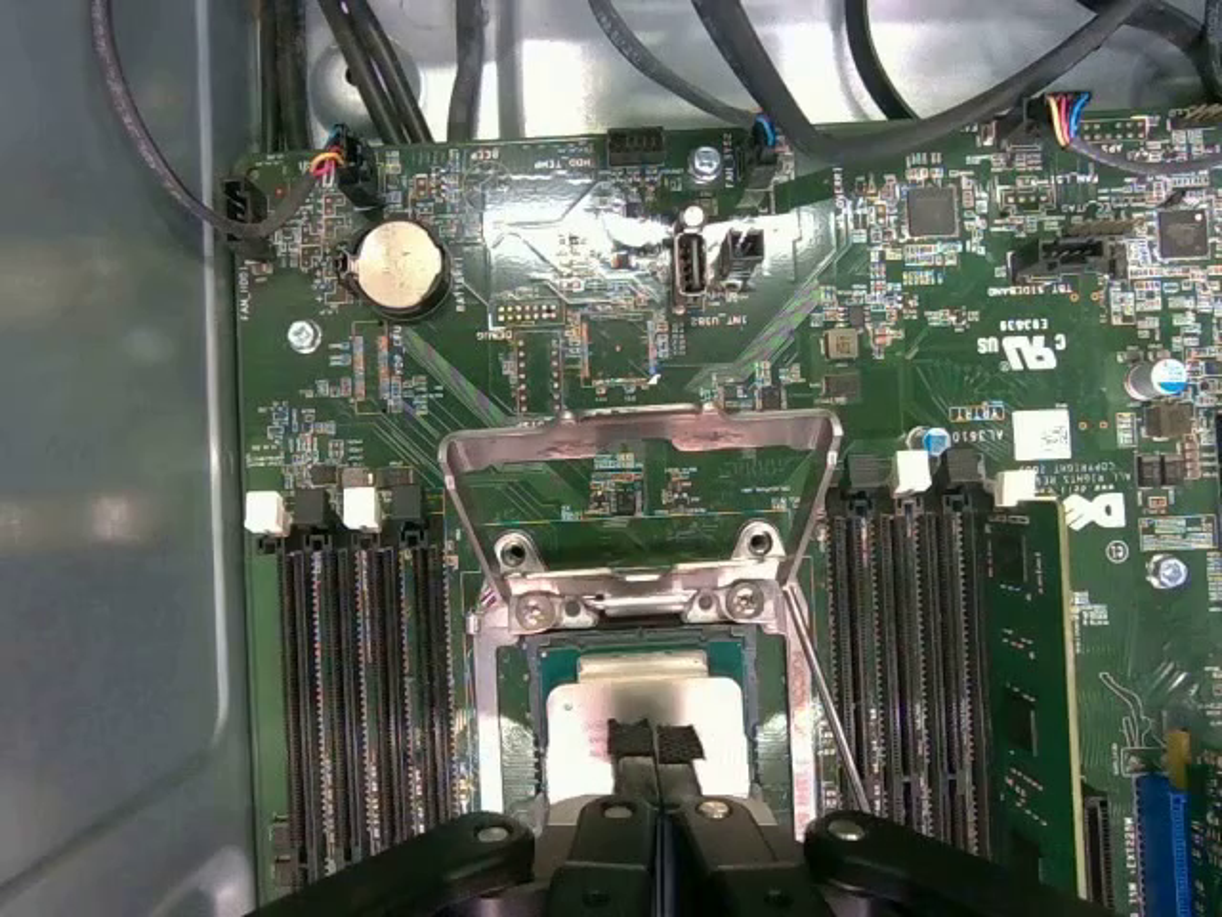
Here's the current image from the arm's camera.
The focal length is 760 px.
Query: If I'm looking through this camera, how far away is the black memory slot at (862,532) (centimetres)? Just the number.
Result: 17.2
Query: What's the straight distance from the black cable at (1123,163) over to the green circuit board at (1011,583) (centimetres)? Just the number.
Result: 9.4
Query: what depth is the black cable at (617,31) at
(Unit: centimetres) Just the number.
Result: 12.6
